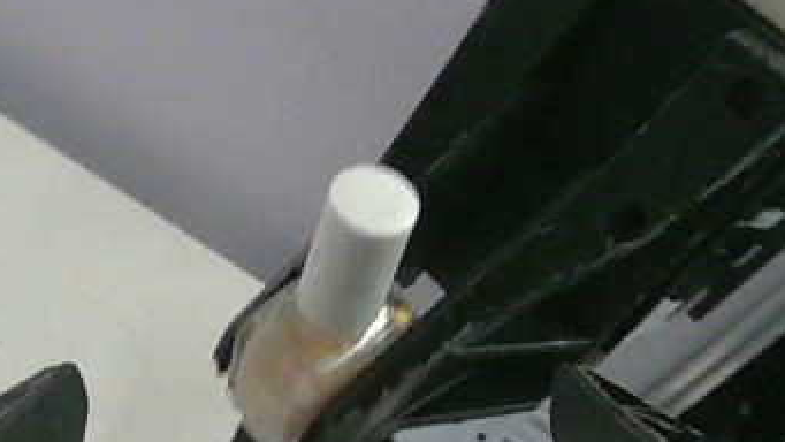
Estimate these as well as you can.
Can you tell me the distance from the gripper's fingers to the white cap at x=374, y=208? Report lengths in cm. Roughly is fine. 3 centimetres
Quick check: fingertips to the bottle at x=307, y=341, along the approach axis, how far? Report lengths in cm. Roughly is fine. 2 centimetres
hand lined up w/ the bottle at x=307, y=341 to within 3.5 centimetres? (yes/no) yes
